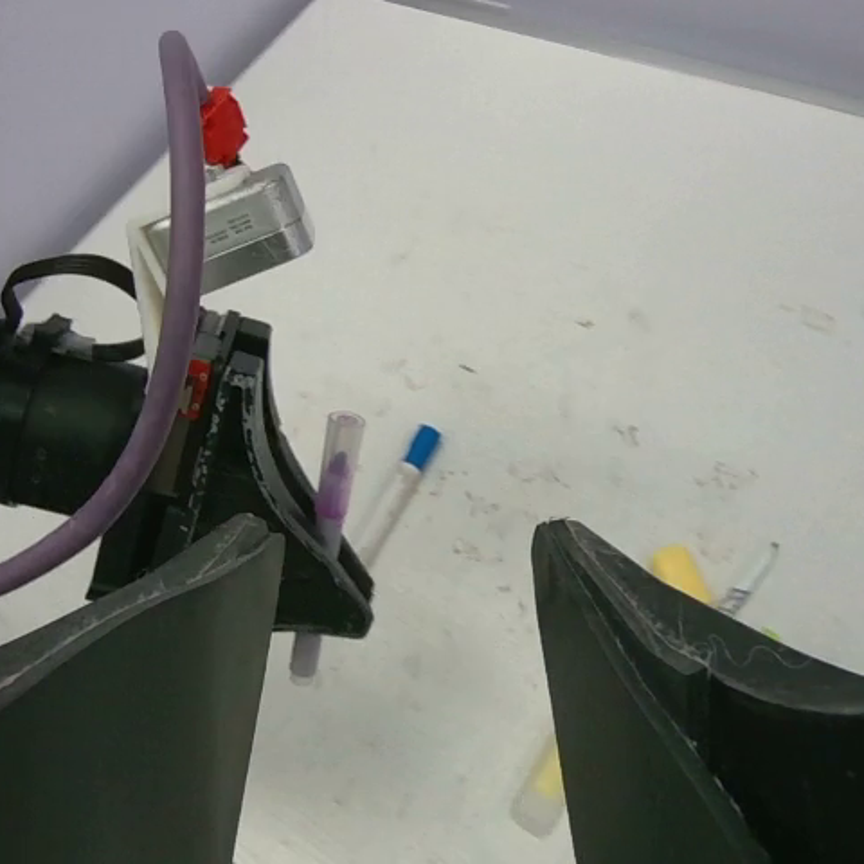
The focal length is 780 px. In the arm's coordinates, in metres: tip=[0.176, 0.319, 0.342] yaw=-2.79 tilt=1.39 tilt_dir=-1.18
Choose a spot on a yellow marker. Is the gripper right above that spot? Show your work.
Yellow marker: pixel (531, 809)
Going straight down, the gripper lands at: (517, 753)
Offset right in the image ≈ 0.006 m
Offset up in the image ≈ -0.029 m
Image right, in the arm's axes = (cos(yaw), sin(yaw)) = (cos(-2.79), sin(-2.79)) = (-0.939, -0.344)
Image up, in the arm's axes = (-sin(yaw), cos(yaw)) = (0.344, -0.939)
Move = offset right * image right + offset up * image up = 0.006 * (-0.939, -0.344) + (-0.029) * (0.344, -0.939) = (-0.016, 0.025) m
Goal = tip + move = (0.176, 0.319) + (-0.016, 0.025) = (0.160, 0.344) m
Distance to move = sqrt((-0.016)^2 + 0.025^2) = 0.030 m
Lined up (within 0.02 m)? 0.030 >= 0.02, so no
